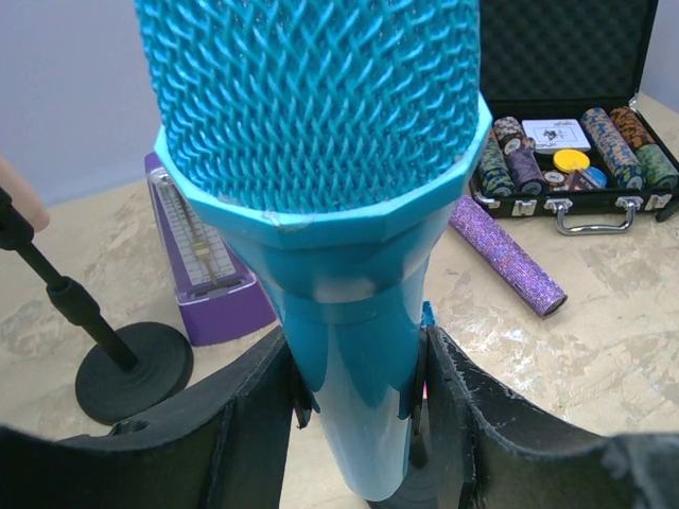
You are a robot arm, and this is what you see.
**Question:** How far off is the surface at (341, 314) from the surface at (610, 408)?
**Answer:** About 44.3 cm.

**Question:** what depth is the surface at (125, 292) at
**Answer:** About 55.8 cm.

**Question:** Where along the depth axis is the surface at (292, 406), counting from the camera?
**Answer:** About 13.4 cm.

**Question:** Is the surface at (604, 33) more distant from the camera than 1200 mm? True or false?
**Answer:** False.

